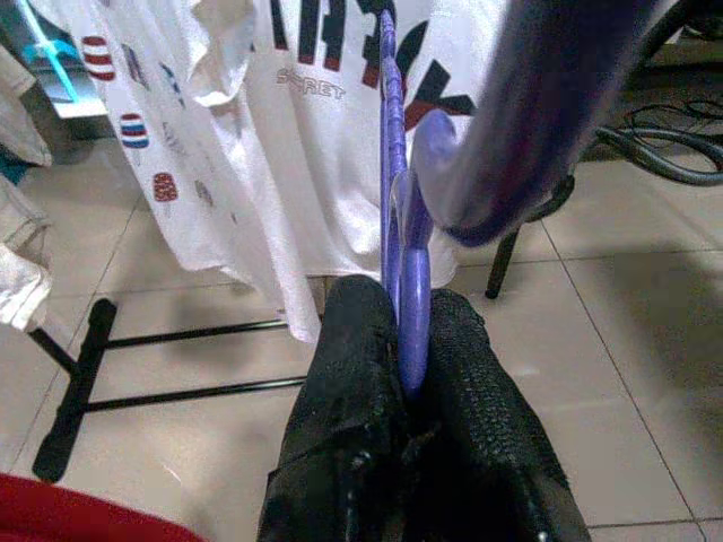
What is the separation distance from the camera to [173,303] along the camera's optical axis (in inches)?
39.64

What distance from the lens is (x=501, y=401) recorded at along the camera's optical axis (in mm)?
61

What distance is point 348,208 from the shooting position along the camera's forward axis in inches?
21.51

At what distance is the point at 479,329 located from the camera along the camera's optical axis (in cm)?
7.4

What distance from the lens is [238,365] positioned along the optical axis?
876 mm

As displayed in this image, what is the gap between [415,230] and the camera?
0.224 ft

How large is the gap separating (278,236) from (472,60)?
25.8cm

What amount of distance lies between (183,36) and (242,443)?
64.2cm

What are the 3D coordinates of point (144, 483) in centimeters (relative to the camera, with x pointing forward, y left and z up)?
(73.7, 35.3, -35.3)

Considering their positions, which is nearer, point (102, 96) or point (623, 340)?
point (102, 96)

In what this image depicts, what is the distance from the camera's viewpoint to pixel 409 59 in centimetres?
40.7

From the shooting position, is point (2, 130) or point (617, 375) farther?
point (617, 375)

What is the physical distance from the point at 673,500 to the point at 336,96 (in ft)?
2.528

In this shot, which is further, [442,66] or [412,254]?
[442,66]

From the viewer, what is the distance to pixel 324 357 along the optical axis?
0.067m

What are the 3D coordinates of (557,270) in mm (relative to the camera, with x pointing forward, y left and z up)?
(1014, -434, -10)

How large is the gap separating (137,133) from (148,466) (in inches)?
21.13

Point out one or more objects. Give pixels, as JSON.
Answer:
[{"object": "purple hanger", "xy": [399, 237]}]
